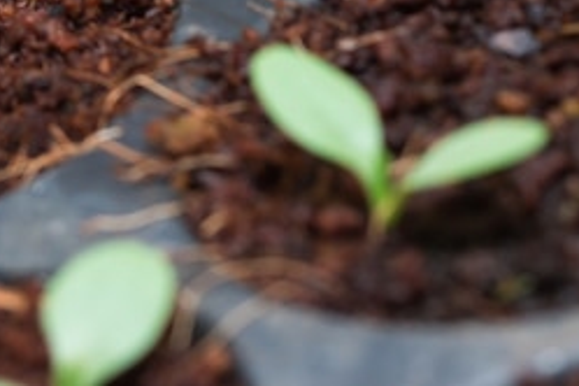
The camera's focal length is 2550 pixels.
[request] How far does the camera sit from the green leaf at [324, 112] (mm)? Answer in a sentence.
[reply] The estimated depth of the green leaf at [324, 112] from the camera is 152mm.
